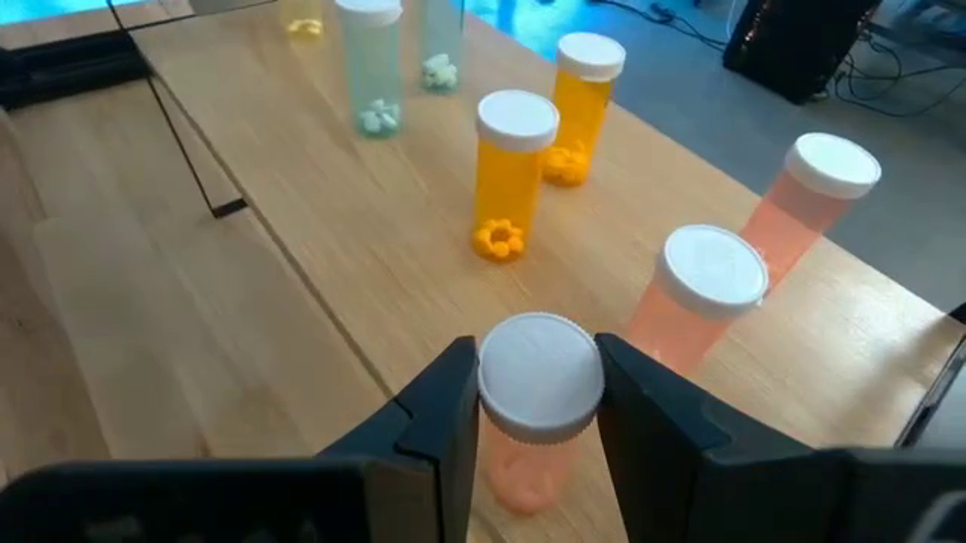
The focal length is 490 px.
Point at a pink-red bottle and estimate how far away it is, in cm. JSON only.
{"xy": [710, 284], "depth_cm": 13.4}
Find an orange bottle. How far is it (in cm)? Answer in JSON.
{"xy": [518, 119], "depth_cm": 16.9}
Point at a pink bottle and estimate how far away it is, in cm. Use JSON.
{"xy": [541, 370], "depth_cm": 9.7}
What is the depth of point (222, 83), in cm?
25.8
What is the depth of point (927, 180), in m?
2.02
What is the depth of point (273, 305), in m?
0.34
